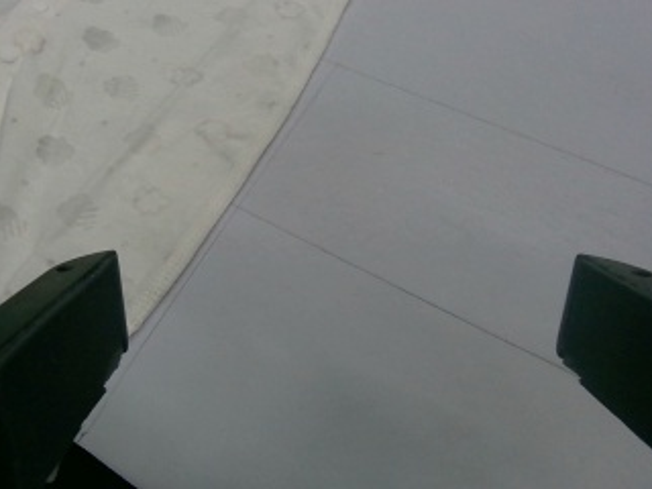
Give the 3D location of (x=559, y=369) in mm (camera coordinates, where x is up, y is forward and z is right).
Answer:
(-46, 166, 84)

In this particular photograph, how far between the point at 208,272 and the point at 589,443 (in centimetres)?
15.1

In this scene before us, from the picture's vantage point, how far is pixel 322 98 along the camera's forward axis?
0.700ft

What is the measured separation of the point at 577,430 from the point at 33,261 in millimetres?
215

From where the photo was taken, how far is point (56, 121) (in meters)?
0.202

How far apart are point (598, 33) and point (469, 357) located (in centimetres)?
18.2

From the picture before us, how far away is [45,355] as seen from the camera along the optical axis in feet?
0.202

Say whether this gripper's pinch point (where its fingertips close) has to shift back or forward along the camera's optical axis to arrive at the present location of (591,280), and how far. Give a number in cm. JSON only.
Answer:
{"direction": "back", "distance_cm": 2.8}

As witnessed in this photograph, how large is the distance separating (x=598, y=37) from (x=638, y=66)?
2.4 centimetres

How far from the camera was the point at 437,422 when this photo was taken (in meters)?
0.158

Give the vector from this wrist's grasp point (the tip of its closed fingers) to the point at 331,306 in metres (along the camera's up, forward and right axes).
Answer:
(-0.018, 0.061, 0.000)

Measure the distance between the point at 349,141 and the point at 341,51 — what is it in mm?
55

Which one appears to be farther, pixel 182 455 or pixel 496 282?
pixel 496 282

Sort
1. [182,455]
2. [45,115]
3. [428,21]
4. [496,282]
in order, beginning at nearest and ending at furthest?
[182,455] → [496,282] → [45,115] → [428,21]

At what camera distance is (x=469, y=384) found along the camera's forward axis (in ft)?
0.536

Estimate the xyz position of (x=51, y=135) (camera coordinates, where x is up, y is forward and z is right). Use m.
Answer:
(0.051, 0.199, -0.129)

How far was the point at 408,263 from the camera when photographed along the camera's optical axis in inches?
7.13

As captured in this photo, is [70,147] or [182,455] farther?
[70,147]

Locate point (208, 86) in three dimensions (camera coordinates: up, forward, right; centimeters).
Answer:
(7.7, 21.3, -5.8)

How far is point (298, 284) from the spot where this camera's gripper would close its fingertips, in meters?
0.066

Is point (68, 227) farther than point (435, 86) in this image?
No

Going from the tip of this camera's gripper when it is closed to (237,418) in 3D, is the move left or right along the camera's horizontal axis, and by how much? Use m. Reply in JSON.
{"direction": "left", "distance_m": 0.034}

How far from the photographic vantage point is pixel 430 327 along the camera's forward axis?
0.562 feet

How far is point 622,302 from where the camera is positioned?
77 millimetres

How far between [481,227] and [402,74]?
0.087m

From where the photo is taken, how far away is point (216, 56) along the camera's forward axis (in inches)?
8.72

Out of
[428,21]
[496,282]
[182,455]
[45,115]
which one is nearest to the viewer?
[182,455]
